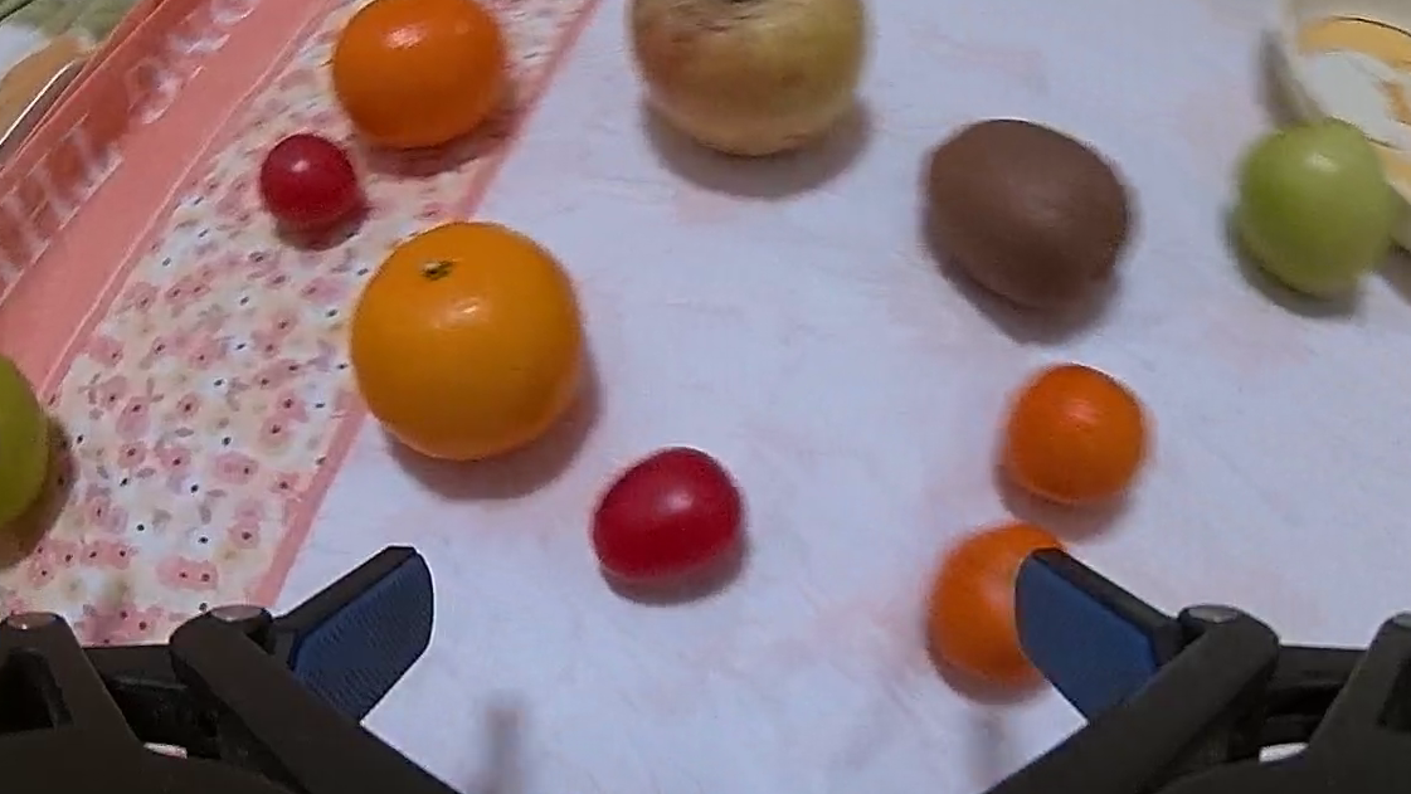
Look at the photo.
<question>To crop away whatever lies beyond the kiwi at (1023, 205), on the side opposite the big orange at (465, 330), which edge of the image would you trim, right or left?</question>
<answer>right</answer>
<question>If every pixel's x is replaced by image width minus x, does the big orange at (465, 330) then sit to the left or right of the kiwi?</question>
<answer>right</answer>
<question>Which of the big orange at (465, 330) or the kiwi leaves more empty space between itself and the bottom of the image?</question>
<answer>the kiwi</answer>
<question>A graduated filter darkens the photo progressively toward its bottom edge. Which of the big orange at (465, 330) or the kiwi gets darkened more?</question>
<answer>the big orange</answer>
